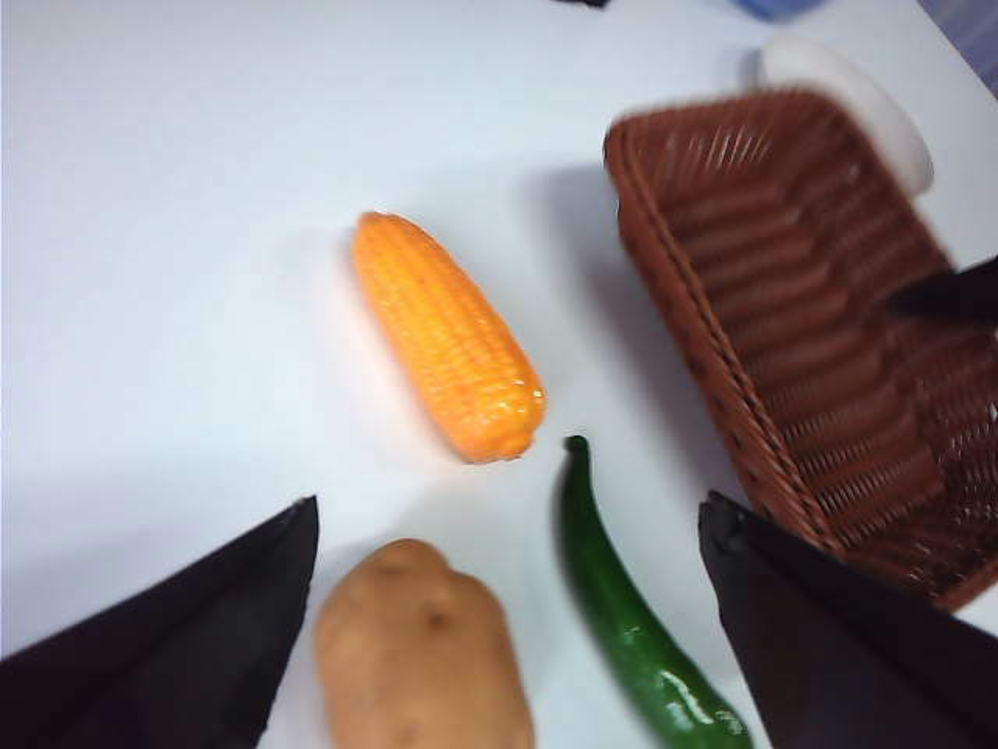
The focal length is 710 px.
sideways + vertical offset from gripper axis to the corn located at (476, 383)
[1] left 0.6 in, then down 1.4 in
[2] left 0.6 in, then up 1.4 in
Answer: 1
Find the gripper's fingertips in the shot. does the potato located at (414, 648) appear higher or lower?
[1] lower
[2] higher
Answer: 1
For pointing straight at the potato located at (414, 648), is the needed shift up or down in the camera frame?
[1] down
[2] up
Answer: 1
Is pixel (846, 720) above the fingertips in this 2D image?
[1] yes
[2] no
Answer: 2
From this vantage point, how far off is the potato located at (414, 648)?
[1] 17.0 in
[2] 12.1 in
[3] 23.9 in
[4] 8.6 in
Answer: 4
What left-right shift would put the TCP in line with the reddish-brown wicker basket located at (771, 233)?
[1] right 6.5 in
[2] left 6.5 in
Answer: 1
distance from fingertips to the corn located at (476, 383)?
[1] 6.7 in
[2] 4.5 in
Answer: 1
